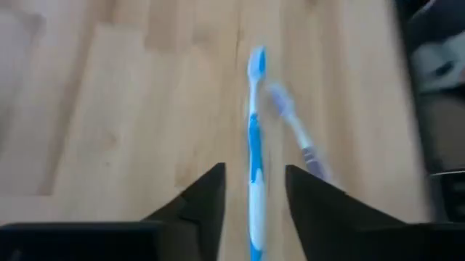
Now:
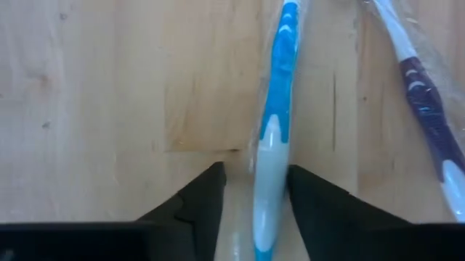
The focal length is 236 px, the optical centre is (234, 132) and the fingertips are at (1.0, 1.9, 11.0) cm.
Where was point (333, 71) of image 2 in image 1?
[268, 151]
